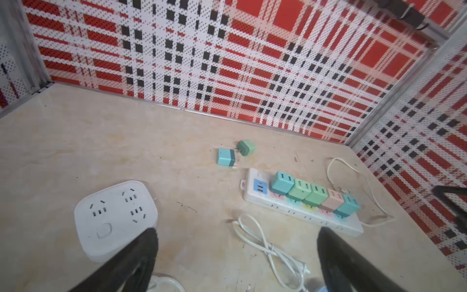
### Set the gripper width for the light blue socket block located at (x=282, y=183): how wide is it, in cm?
4.6 centimeters.

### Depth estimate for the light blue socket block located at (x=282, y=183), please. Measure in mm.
364 millimeters.

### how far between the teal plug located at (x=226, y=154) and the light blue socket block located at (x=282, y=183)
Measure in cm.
15.8 centimeters.

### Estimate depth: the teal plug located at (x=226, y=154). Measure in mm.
435 millimeters.

